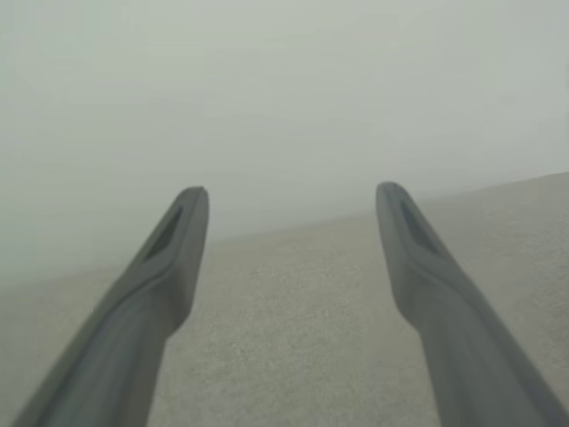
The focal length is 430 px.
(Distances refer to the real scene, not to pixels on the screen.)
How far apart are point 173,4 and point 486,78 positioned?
482mm

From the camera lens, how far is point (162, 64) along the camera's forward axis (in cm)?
47.8

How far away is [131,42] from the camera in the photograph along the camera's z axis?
458 mm

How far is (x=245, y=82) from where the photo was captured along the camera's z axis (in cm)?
51.8

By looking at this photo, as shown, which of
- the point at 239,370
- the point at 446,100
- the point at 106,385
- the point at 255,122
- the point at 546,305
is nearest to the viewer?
the point at 106,385

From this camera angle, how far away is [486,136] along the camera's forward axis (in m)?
0.695

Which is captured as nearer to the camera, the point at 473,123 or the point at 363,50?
the point at 363,50

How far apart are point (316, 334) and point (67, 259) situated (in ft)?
1.236

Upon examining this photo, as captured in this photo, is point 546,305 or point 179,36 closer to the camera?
point 546,305

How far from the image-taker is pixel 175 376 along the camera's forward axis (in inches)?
11.40

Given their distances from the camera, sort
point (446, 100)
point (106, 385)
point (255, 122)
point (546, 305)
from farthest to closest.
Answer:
point (446, 100), point (255, 122), point (546, 305), point (106, 385)

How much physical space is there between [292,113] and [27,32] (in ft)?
1.001

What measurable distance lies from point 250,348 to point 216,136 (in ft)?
1.003

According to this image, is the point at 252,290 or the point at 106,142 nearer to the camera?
the point at 252,290

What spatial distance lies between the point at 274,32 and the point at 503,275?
1.204 ft

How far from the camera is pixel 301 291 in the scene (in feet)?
1.178

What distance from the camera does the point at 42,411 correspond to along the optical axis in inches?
2.41

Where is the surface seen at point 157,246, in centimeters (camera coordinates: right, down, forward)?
(-2.5, 0.6, 8.7)

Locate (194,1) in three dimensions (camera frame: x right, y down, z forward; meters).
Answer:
(-0.101, -0.236, 0.457)

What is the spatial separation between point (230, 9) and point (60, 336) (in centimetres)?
36.8

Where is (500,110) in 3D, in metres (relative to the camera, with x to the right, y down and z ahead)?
(0.363, -0.172, 0.679)

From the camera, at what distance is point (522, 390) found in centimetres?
5.9

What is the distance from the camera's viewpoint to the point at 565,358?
286mm
